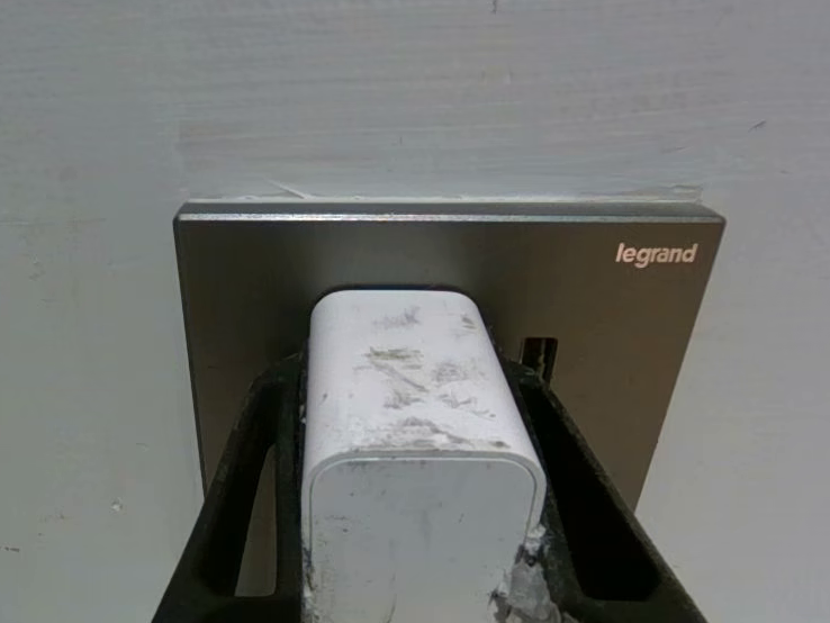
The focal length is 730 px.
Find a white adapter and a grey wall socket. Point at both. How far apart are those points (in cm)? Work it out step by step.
White adapter: pixel (418, 465), depth ≈ 8.6 cm
Grey wall socket: pixel (625, 319), depth ≈ 12.3 cm
Difference across the image ≈ 4.5 cm
Depth difference = 12.3 − 8.6 = 3.7 cm
Total distance = √(difference across the image² + depth difference²) = √(4.5² + 3.7²) = 5.8 cm
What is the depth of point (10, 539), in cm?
15.9
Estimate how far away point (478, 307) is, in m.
0.122
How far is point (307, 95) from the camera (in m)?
0.110
